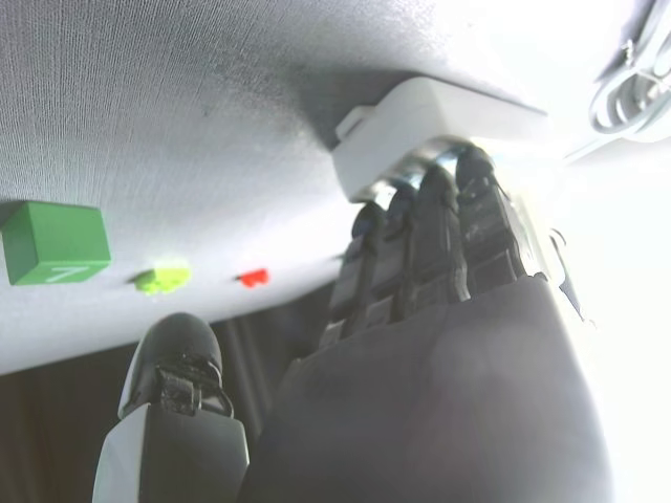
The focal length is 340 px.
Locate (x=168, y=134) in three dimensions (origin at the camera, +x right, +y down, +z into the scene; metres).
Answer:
(-0.077, -0.054, 0.140)

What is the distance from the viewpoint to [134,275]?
0.282 m

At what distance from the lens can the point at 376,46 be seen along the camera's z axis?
0.457 ft

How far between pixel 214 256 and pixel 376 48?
0.239 m

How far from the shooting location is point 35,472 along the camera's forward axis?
0.489 m

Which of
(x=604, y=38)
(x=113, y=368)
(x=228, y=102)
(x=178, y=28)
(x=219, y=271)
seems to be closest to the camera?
(x=178, y=28)

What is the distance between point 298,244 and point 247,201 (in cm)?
16.3

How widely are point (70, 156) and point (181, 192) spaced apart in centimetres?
5.9

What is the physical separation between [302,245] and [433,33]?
11.37 inches

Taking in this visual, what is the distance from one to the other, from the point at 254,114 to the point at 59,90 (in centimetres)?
6.7

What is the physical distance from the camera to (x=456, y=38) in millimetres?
154

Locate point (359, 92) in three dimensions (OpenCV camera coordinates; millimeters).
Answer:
(0, -84, 165)

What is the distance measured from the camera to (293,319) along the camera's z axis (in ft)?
2.901

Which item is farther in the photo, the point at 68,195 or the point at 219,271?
the point at 219,271

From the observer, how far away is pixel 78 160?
132 millimetres

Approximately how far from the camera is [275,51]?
0.399 feet

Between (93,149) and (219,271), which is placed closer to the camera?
(93,149)

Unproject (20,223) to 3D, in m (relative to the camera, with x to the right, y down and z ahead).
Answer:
(-0.142, -0.018, 0.141)

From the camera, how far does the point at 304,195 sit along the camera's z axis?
261mm

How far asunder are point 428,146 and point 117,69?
0.121 m

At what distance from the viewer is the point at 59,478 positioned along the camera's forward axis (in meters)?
0.508

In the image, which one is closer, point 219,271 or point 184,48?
point 184,48

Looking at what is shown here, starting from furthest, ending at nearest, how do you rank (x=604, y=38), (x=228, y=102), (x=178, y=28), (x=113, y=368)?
(x=113, y=368) > (x=604, y=38) > (x=228, y=102) > (x=178, y=28)
